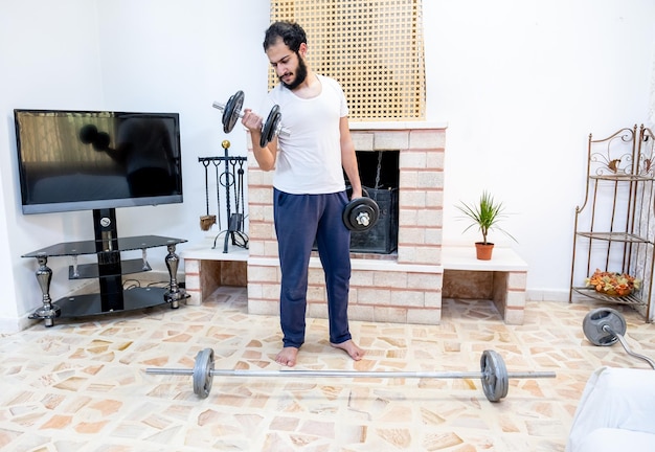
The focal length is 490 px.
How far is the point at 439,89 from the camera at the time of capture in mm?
3180

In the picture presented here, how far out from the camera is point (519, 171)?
10.5 feet

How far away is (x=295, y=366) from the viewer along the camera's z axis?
239 centimetres

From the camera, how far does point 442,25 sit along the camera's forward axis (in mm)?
3117

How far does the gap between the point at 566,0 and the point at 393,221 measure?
169 cm

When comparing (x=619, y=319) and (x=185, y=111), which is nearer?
(x=619, y=319)

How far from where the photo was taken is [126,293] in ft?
10.7

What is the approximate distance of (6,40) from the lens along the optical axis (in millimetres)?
2686

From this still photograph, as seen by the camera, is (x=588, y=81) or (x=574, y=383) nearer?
(x=574, y=383)

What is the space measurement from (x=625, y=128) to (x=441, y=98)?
1.13 m

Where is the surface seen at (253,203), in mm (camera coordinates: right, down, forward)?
(-449, -137, 3004)

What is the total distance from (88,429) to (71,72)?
2.33 m

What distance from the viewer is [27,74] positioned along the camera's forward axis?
112 inches

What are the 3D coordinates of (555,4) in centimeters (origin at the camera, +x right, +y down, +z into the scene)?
(138, -134, 300)

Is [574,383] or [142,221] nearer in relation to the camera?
[574,383]

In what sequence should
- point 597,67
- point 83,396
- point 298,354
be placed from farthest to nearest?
point 597,67 → point 298,354 → point 83,396

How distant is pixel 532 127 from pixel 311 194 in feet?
5.64

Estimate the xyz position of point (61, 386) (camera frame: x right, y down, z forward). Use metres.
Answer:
(-1.19, 0.72, 2.21)

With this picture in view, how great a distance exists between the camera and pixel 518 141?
10.4 ft

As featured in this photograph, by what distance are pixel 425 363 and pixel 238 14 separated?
99.4 inches

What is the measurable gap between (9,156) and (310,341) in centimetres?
195

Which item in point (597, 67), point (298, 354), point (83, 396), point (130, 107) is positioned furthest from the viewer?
point (130, 107)

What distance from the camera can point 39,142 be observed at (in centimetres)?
279
